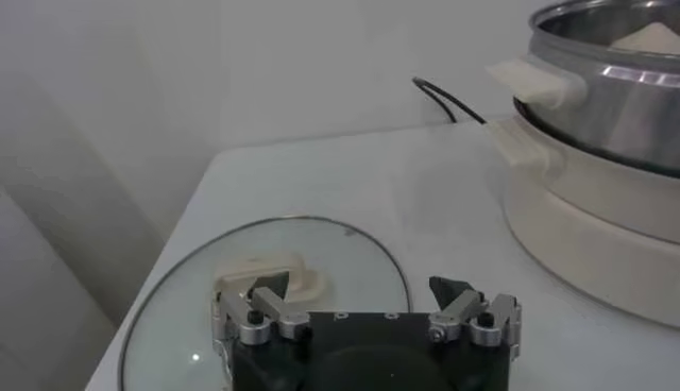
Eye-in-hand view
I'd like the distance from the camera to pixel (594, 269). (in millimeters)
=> 309 millimeters.
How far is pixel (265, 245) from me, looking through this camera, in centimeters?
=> 42.5 centimeters.
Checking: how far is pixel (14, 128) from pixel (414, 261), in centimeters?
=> 71.0 centimeters.
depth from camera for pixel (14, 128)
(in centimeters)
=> 60.1 centimeters.
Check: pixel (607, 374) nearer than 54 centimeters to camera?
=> Yes.
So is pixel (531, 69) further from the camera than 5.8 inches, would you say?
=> Yes.
